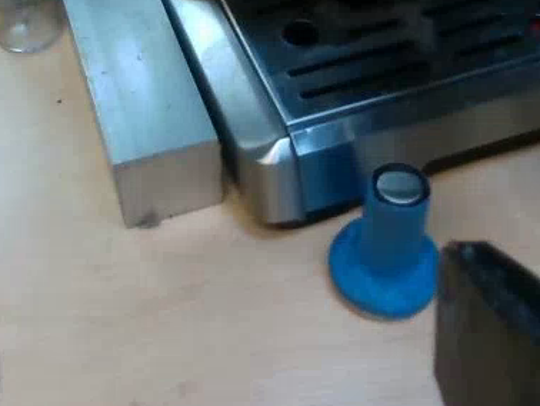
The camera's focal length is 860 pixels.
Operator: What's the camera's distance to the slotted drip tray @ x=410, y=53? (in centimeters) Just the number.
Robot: 41.9
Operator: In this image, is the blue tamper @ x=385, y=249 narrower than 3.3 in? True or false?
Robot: True.
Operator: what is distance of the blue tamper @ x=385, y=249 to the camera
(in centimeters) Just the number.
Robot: 36.8
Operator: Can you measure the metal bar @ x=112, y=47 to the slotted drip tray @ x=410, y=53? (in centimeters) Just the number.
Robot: 14.9
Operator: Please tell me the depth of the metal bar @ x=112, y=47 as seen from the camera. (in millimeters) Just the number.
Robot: 445
